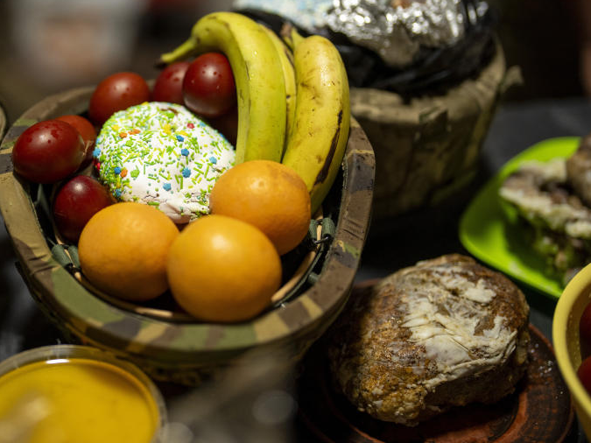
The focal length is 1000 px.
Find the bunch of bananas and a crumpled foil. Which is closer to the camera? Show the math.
Bunch of bananas: pixel (281, 95), depth ≈ 72.9 cm
Crumpled foil: pixel (402, 23), depth ≈ 84.3 cm
Depths: 72.9 < 84.3
Closer: bunch of bananas
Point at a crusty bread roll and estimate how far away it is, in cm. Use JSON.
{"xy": [430, 341], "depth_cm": 68.3}
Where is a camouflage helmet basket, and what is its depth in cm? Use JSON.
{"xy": [181, 336], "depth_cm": 60.6}
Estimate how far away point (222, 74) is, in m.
0.74
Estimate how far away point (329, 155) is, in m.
0.71
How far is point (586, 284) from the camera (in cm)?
66.5
